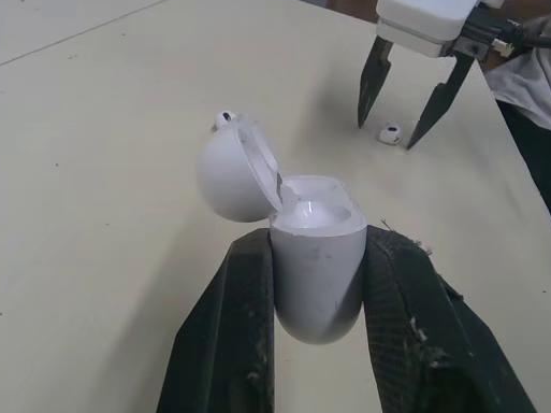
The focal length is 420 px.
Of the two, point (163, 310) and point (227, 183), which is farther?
point (163, 310)

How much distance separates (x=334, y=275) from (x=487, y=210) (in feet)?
0.82

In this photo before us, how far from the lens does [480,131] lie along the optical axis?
391 millimetres

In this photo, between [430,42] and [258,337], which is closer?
[258,337]

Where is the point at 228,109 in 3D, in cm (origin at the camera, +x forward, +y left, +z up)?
(31.4, 3.5, 7.2)

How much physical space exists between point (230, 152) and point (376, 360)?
0.05 meters

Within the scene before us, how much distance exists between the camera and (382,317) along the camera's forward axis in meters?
0.07

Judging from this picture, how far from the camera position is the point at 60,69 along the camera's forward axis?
0.985 feet

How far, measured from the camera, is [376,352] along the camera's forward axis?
7.5cm

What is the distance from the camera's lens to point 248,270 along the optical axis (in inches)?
2.96

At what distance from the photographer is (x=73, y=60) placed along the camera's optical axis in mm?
314

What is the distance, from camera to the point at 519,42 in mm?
232

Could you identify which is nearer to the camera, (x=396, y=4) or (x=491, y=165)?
(x=396, y=4)

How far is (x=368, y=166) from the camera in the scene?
29.8 centimetres

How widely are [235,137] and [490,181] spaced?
0.967 ft

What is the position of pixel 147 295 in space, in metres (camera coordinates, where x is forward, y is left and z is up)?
(0.176, 0.053, -0.037)

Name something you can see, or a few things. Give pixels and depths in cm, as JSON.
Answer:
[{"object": "white earbud case", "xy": [314, 272], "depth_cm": 8.0}]

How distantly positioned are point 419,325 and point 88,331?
13.5 cm
